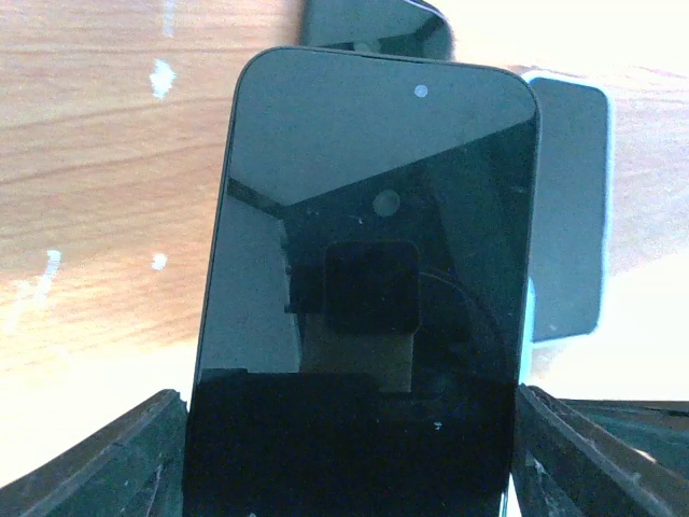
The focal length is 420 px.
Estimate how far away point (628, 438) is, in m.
0.154
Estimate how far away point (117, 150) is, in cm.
15.8
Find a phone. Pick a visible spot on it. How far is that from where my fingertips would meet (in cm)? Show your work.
Where the fingertips would meet: pixel (347, 414), depth ≈ 9.5 cm
Phone: pixel (360, 341), depth ≈ 8.8 cm
Forward = object depth - fingertip depth = 8.8 - 9.5 = -0.7 cm
Right of the fingertips ≈ 0.3 cm
Down from the fingertips ≈ -1.8 cm
Distance = sqrt(forward^2 + right^2 + down^2) = sqrt((-0.7)^2 + 0.3^2 + (-1.8)^2) = 2.0 cm
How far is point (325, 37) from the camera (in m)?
0.175
